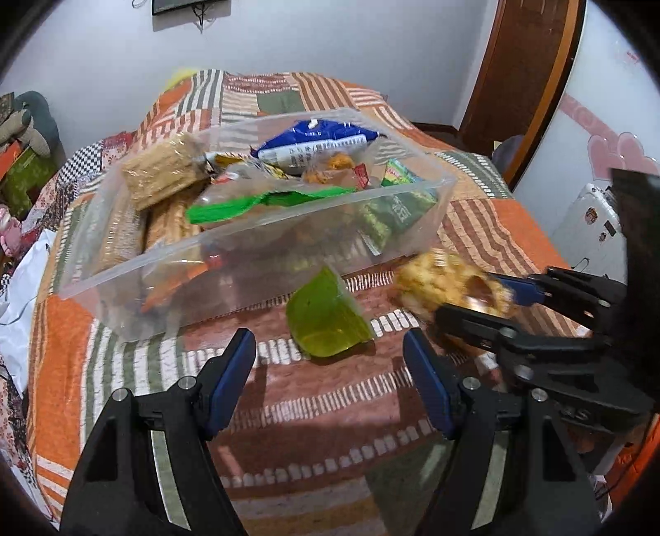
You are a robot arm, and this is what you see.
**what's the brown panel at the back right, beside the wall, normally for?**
closing off a doorway

**What distance is the bin at x=289, y=225 from the camera at? [centimeters]**
11.7

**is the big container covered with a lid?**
no, it's open

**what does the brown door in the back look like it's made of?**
wood

**Verify: the point at x=383, y=179 has smaller depth from the camera than the green jelly cup at x=326, y=318. Answer yes or no.**
no

